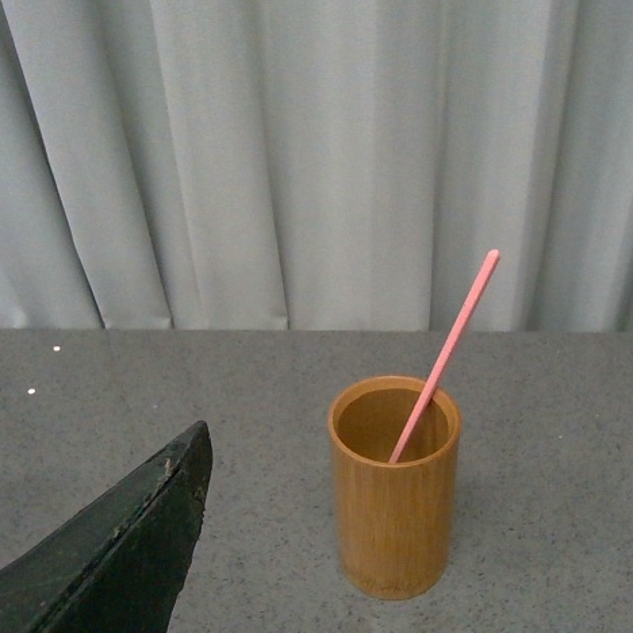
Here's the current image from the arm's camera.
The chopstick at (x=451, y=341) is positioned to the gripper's right.
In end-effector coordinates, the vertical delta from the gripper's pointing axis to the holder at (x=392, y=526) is 19.7 centimeters down.
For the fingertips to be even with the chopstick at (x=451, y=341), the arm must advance 20.5 centimeters.
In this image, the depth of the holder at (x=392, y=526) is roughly 31.7 centimeters.
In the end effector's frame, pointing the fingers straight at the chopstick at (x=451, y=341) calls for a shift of 3.8 centimeters right and 11.2 centimeters down.
